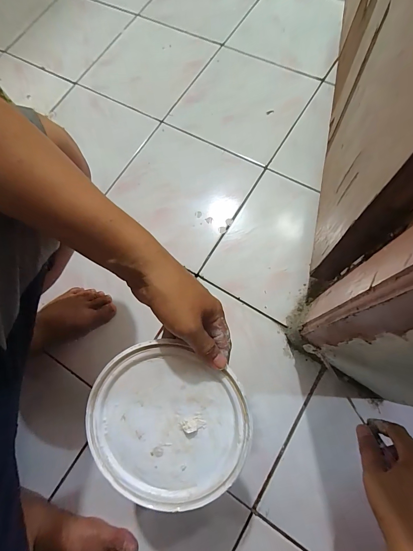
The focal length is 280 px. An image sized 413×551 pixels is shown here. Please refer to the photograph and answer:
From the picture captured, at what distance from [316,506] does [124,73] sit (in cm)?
112.6

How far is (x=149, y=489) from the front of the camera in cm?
30.9

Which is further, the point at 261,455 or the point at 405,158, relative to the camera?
the point at 261,455

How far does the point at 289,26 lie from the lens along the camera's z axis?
34.56 inches

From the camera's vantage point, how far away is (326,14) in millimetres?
841

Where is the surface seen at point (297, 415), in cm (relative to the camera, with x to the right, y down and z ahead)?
(16.4, 25.1, 50.6)

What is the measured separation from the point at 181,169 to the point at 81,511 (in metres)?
0.712

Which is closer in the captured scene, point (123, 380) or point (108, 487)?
point (123, 380)

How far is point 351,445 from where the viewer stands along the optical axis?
18.97 inches

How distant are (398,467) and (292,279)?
1.135 feet

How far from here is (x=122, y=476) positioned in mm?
310

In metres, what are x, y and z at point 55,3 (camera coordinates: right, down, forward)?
(-0.544, -0.983, 1.019)

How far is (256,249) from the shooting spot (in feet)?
1.968

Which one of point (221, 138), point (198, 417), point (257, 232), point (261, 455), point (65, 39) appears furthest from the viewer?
point (65, 39)

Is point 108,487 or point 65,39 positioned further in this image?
point 65,39

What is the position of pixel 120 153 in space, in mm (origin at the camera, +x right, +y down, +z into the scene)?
(-256, -362, 839)

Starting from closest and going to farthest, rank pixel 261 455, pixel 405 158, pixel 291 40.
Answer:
pixel 405 158
pixel 261 455
pixel 291 40

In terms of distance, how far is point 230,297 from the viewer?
57.7 cm

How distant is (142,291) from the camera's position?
0.270 meters

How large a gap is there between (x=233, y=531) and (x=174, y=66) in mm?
1084

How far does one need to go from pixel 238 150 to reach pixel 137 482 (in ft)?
2.235

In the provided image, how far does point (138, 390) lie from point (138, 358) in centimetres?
3.7

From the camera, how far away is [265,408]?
1.687 ft
